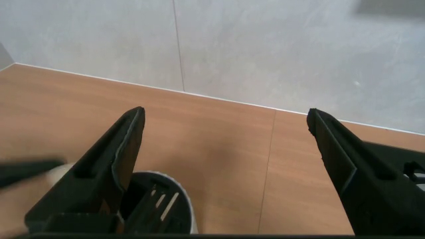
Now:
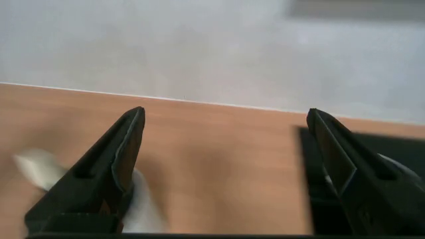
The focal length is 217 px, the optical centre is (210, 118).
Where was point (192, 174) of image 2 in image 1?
[241, 187]
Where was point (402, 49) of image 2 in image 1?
out of view
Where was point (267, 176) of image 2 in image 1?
[329, 200]
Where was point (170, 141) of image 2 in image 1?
[216, 146]
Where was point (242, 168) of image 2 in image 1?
[299, 187]
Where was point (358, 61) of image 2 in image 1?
out of view
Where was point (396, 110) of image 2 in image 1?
out of view
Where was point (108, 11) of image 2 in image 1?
out of view
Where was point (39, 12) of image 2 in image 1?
out of view
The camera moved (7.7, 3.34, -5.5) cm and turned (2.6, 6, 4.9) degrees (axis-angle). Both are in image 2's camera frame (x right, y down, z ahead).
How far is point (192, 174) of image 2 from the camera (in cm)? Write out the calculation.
Same point in image 1: (241, 187)
Lens distortion: small
With the camera's turn undone = (241, 187) rotated by (-2.6, -6, -4.9) degrees = (225, 195)
Parallax in x = 225 - 192 = 33 px
Pixels from centre = 225 - 210 = 15 px
Depth = (focal length · move right - pixels from centre · move ahead) / parallax = (217 · 7.7 - 15 · (-5.5)) / 33 = (1670.9 - (-82.5)) / 33 = 1753.4 / 33 = 53.1 cm
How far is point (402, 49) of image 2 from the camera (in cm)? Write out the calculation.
Same point in image 1: out of view, so can't triangulate
Depth by eye ≈ 47.4 cm
